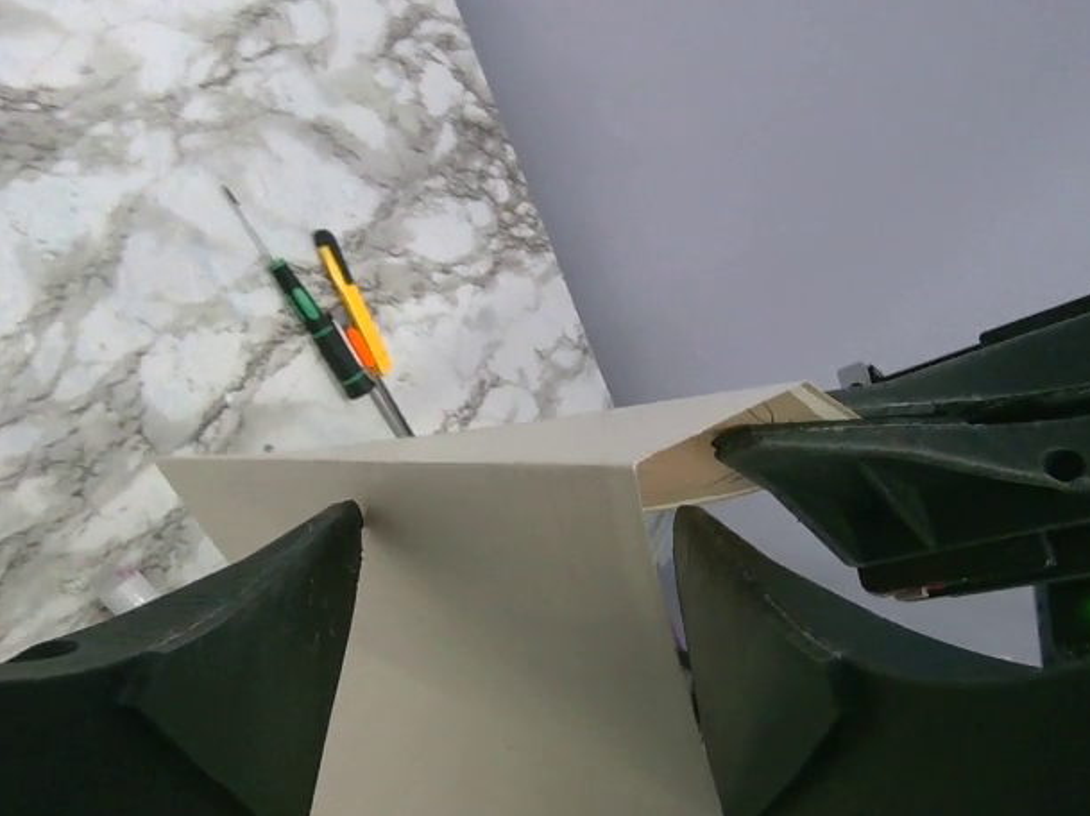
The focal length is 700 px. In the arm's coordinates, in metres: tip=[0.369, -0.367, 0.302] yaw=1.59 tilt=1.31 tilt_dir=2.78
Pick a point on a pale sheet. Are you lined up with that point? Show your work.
Pale sheet: pixel (489, 655)
Spot straight below the gripper: (20, 563)
Error right in the image ≈ -0.002 m
Error up in the image ≈ -0.027 m
Image right, in the arm's axes = (cos(yaw), sin(yaw)) = (cos(1.59), sin(1.59)) = (-0.019, 1.000)
Image up, in the arm's axes = (-sin(yaw), cos(yaw)) = (-1.000, -0.019)
Move = error right * image right + error up * image up = -0.002 * (-0.019, 1.000) + (-0.027) * (-1.000, -0.019) = (0.027, -0.001) m
Target = tip + move = (0.369, -0.367) + (0.027, -0.001) = (0.396, -0.368) m
Distance to move = sqrt(0.027^2 + (-0.001)^2) = 0.027 m
Lined up (within 0.02 m)? 0.027 >= 0.02, so no
